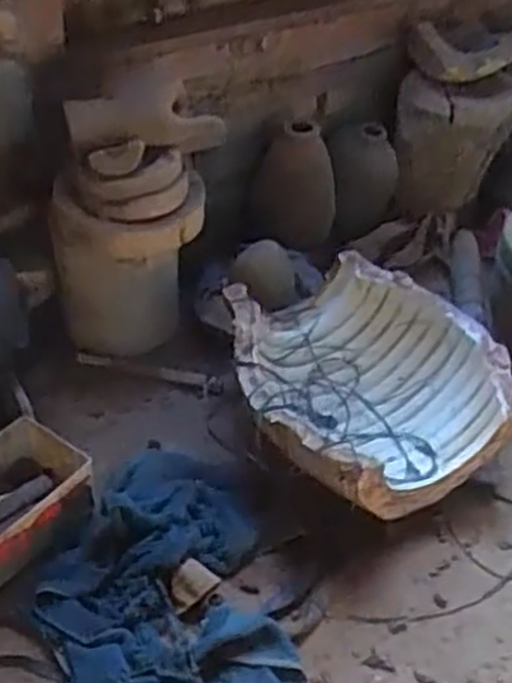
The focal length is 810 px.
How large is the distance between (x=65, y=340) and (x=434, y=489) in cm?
54.9

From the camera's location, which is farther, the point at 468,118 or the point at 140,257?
the point at 468,118

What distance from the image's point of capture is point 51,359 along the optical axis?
1.17m

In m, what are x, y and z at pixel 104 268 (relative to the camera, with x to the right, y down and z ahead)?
(-0.207, -0.095, 1.104)

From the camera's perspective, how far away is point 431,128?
1.34m

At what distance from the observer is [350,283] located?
1149 mm

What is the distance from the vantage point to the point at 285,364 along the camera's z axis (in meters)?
1.13

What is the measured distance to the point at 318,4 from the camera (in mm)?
1311

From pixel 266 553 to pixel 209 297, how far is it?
0.42 meters

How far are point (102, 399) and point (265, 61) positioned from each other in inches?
22.53

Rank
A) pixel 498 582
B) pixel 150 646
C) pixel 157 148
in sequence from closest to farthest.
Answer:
pixel 150 646, pixel 498 582, pixel 157 148

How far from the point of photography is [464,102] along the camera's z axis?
134.1 centimetres

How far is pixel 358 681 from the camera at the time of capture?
2.820ft

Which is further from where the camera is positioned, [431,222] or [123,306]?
[431,222]

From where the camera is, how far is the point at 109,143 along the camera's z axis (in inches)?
41.32

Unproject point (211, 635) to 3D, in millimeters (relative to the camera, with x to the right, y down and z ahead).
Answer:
(-48, 321, 842)

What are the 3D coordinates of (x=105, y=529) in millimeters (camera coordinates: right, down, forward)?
(-173, 216, 895)

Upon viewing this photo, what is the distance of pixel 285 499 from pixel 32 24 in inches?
27.26

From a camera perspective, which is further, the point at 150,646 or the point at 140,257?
the point at 140,257

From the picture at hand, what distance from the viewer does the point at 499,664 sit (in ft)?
2.91

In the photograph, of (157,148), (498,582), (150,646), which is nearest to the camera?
(150,646)

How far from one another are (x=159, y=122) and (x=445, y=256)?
0.57 m
